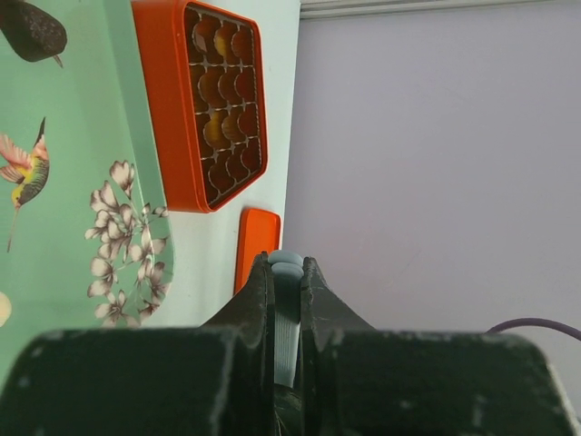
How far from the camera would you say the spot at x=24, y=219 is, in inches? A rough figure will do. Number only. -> 8
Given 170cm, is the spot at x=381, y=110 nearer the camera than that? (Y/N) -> Y.
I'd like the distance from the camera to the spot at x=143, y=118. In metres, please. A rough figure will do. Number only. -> 0.30
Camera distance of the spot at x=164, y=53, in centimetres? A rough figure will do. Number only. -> 28
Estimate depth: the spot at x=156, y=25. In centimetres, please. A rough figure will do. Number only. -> 27
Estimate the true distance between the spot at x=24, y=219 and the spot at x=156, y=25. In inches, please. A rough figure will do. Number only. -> 7
